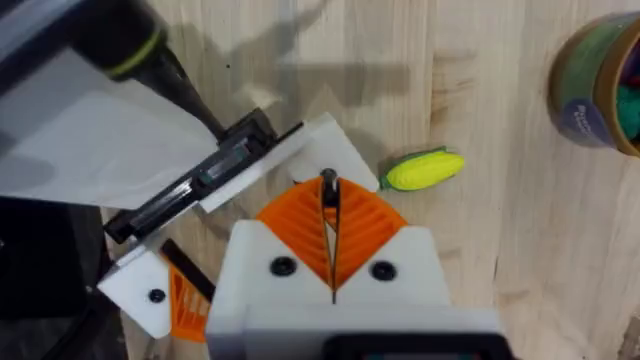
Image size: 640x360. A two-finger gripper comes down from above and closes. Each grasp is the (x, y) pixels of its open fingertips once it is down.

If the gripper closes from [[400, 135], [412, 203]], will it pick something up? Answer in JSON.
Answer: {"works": true}

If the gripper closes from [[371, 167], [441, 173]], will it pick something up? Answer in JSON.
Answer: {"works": false, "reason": "finger_hits_object"}

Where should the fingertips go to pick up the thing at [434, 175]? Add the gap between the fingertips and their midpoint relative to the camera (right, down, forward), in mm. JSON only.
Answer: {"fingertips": [[414, 143], [421, 191]], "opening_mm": 56, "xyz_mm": [102, -7, 400]}

